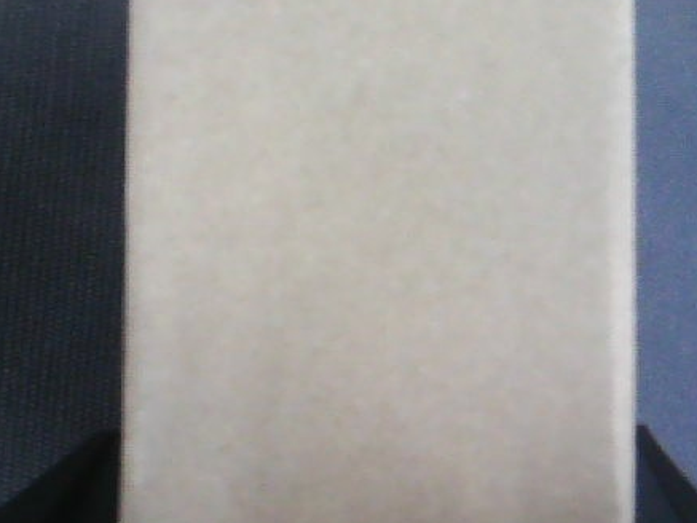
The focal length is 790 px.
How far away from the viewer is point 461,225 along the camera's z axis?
8.1 centimetres

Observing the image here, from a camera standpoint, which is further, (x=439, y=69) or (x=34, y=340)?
(x=34, y=340)

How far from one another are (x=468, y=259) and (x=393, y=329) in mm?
11

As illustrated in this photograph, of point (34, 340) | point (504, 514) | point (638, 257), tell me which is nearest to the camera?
point (504, 514)

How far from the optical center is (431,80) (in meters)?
0.082

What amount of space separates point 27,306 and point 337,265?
135mm

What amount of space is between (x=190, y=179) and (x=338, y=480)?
0.035 m

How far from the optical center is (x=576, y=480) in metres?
0.077

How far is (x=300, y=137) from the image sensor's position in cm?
8.3

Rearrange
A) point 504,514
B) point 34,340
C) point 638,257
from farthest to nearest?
point 638,257
point 34,340
point 504,514

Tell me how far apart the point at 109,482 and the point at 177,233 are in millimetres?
32

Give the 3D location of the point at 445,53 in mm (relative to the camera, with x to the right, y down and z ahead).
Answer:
(10, -22, 82)

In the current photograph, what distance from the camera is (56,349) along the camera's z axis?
19.3cm

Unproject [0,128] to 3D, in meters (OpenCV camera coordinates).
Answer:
(-0.086, -0.033, 0.196)

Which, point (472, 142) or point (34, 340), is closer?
point (472, 142)

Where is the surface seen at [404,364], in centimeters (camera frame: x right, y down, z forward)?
(0.6, 1.1, 8.0)

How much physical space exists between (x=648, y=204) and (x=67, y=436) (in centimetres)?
24.0

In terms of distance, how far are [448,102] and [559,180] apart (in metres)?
0.014

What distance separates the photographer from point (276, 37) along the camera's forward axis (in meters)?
0.084

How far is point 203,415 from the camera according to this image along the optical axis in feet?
0.263

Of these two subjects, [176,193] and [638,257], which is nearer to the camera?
[176,193]

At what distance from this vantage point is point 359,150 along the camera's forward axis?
0.083m

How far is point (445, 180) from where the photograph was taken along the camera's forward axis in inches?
3.20
